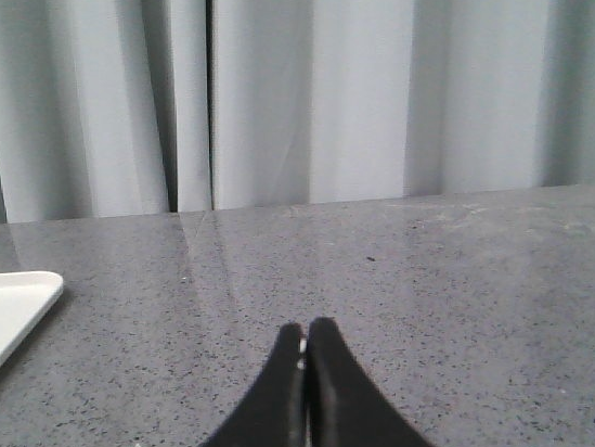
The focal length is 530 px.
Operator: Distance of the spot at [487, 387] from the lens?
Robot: 29.4 cm
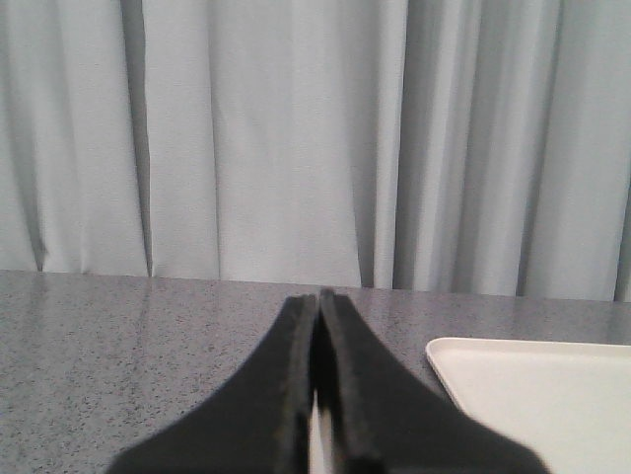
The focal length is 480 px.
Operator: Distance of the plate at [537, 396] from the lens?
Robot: 38.3 cm
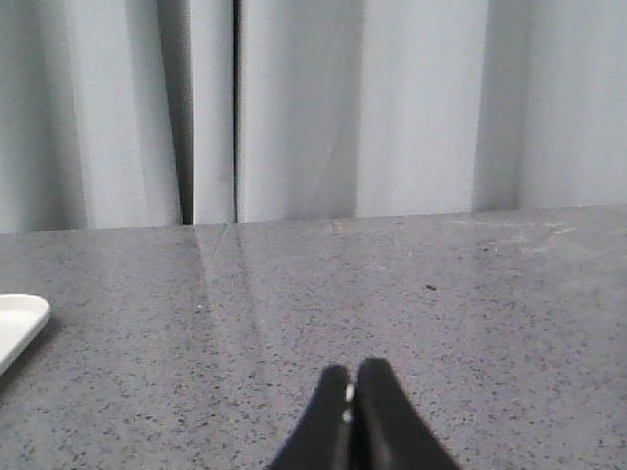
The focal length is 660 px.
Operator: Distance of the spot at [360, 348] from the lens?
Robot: 38.9 cm
